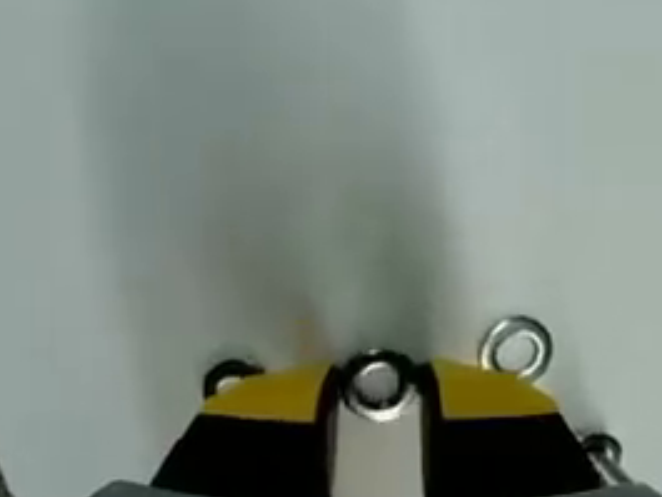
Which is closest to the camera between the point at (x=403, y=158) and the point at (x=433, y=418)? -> the point at (x=433, y=418)
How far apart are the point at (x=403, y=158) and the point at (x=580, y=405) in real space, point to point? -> about 86mm
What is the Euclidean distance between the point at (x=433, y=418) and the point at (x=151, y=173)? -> about 90mm
